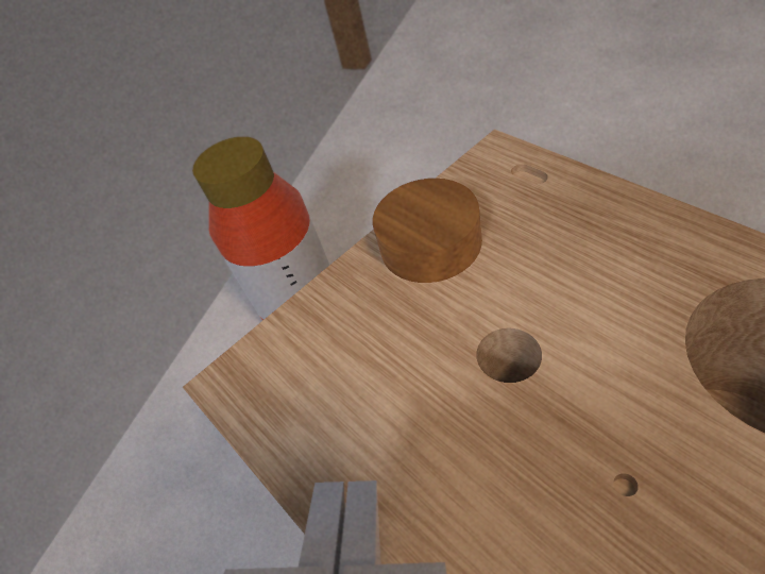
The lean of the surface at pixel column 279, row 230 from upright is 24 deg.
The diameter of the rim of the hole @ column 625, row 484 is 0.6 cm.
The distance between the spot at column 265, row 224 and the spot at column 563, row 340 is 12.9 cm.
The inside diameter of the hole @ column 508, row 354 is 2.0 cm.
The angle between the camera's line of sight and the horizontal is 49 deg.
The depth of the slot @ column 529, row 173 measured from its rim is 0.4 cm.
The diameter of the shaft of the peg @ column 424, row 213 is 3.8 cm.
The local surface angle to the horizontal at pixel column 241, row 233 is 66 deg.
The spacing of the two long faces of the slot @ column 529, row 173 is 0.8 cm.
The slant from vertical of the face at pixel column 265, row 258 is 1 deg.
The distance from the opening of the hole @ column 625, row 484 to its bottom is 0.4 cm.
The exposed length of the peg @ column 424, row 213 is 1.5 cm.
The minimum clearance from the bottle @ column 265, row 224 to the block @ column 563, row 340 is 3.6 cm.
